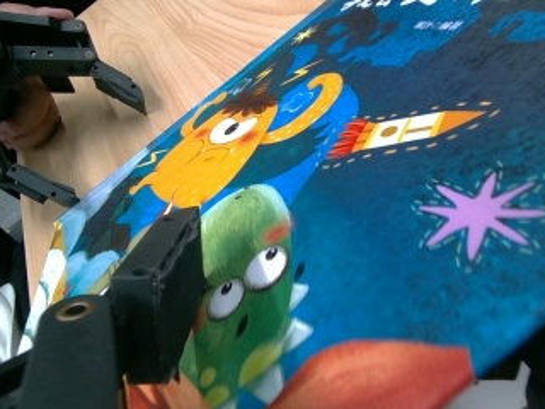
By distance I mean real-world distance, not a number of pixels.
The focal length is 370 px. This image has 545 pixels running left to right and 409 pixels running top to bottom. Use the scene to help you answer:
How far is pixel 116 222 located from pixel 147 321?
12.6 centimetres

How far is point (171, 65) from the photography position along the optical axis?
0.283 m

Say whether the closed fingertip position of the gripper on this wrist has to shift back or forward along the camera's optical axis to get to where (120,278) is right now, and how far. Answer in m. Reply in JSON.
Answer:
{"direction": "back", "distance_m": 0.043}

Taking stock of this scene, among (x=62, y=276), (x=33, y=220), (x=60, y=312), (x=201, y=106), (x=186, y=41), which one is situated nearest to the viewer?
(x=60, y=312)

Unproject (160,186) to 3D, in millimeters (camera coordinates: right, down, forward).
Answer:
(-55, -9, 183)

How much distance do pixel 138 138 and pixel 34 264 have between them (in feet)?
0.335

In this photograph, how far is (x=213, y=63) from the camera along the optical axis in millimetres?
260

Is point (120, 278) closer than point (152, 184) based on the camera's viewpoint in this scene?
Yes

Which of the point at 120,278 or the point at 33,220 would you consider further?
the point at 33,220

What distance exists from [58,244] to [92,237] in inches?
1.28

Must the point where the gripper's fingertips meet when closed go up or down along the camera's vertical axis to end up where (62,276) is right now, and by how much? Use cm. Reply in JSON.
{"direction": "down", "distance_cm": 2.7}

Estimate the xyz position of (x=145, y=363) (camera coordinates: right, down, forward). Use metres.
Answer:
(-0.025, 0.031, 0.072)

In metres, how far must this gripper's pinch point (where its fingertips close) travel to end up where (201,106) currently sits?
0.144

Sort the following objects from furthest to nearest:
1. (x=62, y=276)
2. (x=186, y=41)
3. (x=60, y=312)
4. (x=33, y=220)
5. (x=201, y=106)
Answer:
1. (x=186, y=41)
2. (x=33, y=220)
3. (x=201, y=106)
4. (x=62, y=276)
5. (x=60, y=312)

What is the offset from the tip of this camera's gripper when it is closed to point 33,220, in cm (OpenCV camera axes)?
(-17.5, 0.3, 14.3)

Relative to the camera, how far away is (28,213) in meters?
0.262

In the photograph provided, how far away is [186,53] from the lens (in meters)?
0.283

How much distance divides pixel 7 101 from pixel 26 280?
0.154 meters

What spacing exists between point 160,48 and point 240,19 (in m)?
0.075

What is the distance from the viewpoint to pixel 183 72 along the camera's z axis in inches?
10.65

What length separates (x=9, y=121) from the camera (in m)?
0.266

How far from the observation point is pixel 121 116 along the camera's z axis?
0.906ft

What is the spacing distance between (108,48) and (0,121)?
12.8cm

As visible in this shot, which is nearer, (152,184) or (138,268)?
(138,268)

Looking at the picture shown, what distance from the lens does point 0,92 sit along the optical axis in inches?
9.42

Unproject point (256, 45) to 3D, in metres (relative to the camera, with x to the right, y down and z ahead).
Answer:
(-0.011, -0.108, 0.249)

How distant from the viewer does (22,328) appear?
28.4cm
